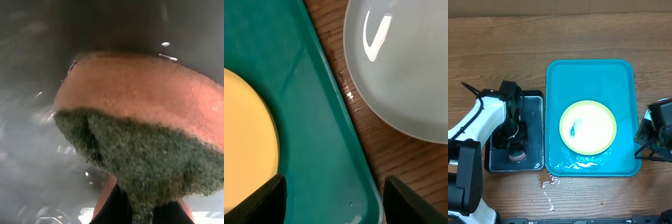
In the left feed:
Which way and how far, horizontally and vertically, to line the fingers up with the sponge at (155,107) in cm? right 0.5 centimetres, up 4.4 centimetres
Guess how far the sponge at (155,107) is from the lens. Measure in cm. approx. 6.1 centimetres
